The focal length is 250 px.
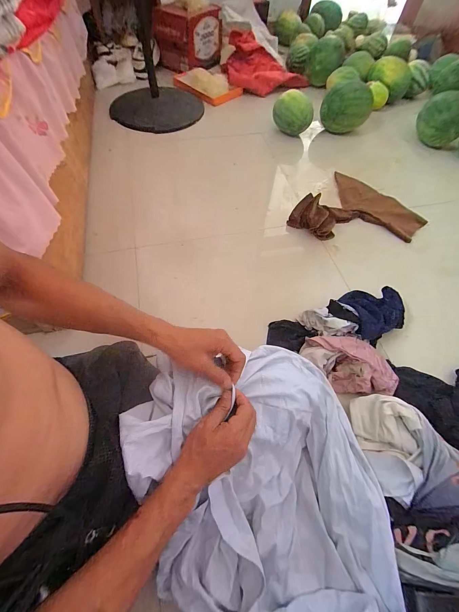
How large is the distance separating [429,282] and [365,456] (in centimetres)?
62.2

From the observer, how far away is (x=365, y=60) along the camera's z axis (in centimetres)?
126.9

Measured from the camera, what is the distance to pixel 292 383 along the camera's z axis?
0.447 m

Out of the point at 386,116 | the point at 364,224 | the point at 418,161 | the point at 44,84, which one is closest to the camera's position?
the point at 44,84

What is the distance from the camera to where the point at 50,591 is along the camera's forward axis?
0.233m

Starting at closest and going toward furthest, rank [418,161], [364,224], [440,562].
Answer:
[440,562], [364,224], [418,161]

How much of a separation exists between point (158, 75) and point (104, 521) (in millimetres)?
1850

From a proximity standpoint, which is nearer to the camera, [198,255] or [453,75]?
[198,255]

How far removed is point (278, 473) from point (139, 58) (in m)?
1.914

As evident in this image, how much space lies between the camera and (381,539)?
15.45 inches

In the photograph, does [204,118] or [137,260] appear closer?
[137,260]

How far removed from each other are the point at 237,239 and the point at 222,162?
54.0cm

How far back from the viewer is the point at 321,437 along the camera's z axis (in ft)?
1.520

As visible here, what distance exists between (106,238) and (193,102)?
37.88 inches

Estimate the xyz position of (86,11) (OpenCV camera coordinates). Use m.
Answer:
(-0.686, -1.411, 1.194)

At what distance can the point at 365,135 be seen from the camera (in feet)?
3.912

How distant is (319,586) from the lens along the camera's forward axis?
0.407m

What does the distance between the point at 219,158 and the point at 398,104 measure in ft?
3.098

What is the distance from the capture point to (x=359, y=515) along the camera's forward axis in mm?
406

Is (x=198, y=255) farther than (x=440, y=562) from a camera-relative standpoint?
Yes

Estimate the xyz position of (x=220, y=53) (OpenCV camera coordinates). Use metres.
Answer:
(-0.051, -1.421, 1.402)

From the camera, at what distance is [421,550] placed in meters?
0.384

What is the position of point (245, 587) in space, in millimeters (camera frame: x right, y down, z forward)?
(24, 424, 375)
